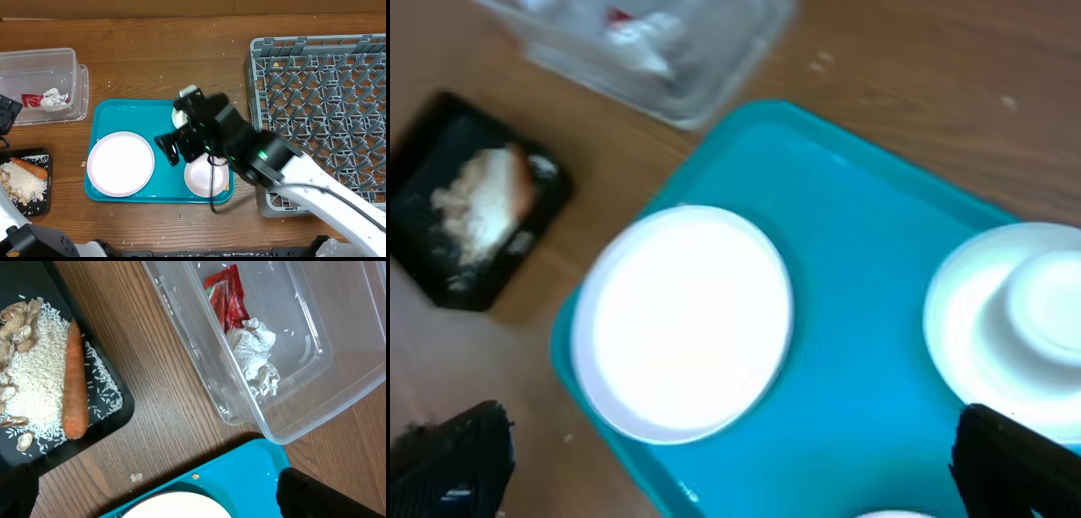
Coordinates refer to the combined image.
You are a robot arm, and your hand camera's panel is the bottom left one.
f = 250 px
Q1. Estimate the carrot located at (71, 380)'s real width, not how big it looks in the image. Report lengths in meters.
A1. About 0.023 meters, judging by the image.

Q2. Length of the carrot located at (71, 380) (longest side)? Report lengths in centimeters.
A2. Looks like 12.8 centimeters.

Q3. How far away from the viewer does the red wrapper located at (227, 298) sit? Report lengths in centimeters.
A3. 28.7 centimeters or so.

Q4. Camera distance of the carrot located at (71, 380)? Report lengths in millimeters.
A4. It's about 271 millimeters away.

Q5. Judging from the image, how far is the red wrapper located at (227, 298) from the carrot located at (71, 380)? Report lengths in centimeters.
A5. Just about 19.7 centimeters.

